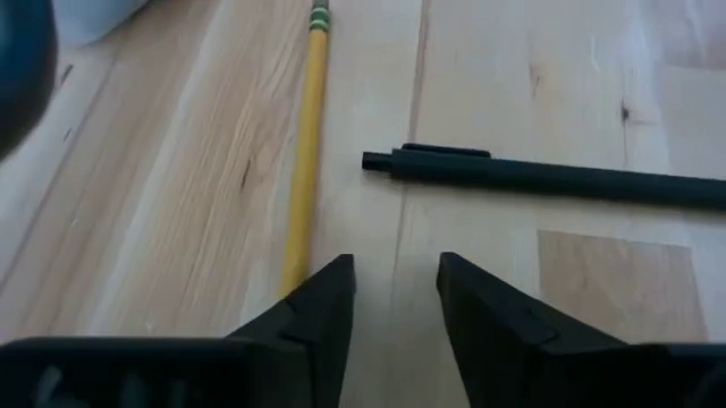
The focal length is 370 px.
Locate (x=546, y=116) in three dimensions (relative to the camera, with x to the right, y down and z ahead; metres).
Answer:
(0.066, -0.033, 0.133)

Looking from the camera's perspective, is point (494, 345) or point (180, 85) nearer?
point (494, 345)

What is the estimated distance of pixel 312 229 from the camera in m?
0.12

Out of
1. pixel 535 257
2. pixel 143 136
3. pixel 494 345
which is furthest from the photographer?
pixel 143 136

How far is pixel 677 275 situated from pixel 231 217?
14.0 centimetres

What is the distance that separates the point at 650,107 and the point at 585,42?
3.6 cm

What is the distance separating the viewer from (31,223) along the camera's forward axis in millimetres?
121

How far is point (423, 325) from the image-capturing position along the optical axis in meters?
0.11

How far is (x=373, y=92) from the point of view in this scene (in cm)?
13.9

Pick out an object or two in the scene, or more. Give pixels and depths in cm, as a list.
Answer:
- yellow pencil (303, 147): 12.7 cm
- black pen (545, 179): 11.6 cm

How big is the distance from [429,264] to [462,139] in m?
0.05

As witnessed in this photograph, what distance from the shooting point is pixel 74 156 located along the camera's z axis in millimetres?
131

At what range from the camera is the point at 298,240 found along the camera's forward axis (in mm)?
114

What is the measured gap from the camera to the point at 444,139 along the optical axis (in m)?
0.13

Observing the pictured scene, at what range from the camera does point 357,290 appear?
0.11m

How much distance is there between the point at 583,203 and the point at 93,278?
0.16 meters

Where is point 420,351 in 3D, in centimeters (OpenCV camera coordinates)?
(1.5, 4.1, 10.3)

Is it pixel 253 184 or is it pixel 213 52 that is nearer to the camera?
pixel 253 184
